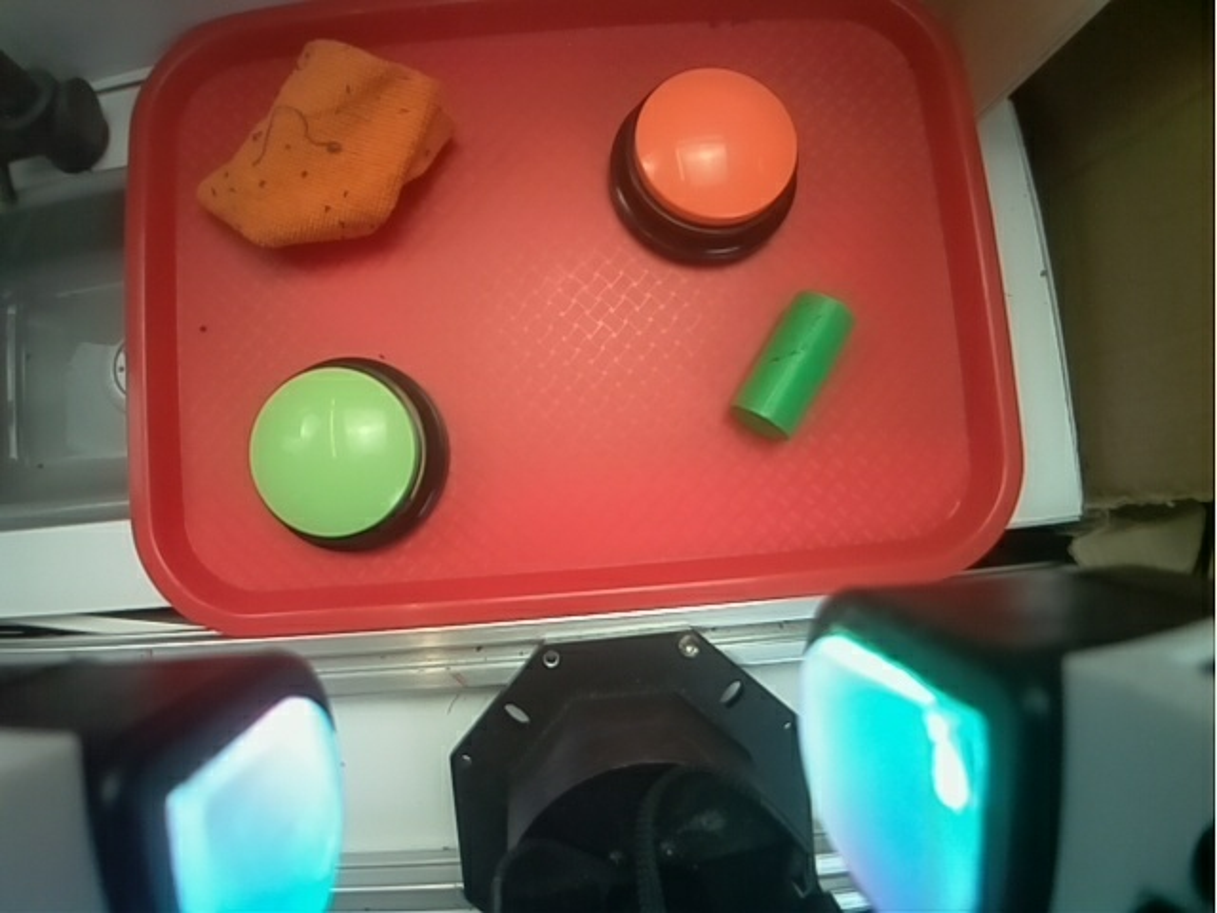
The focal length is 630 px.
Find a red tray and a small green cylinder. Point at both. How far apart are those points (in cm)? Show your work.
Red tray: pixel (573, 552), depth ≈ 29.2 cm
Small green cylinder: pixel (793, 364), depth ≈ 27.4 cm
Gap across the image ≈ 12.9 cm
Depth gap = 29.2 - 27.4 = 1.8 cm
Total distance = sqrt(gap across the image^2 + depth gap^2) = sqrt(12.9^2 + 1.8^2) = 13.0 cm
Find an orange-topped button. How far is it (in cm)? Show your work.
Pixel: (714, 156)
Opposite edges: (634, 138), (795, 156)
Span in pixels = sqrt((795 - 634)^2 + (156 - 138)^2) = 162 px
True span ≈ 7.1 cm
Depth = focal length * true span / span in pixels = 630 * 7.1 / 162 = 27.6 cm
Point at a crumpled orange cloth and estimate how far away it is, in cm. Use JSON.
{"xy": [326, 143], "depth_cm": 25.9}
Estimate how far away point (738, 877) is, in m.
0.181
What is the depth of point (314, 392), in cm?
26.0
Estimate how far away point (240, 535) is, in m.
0.292
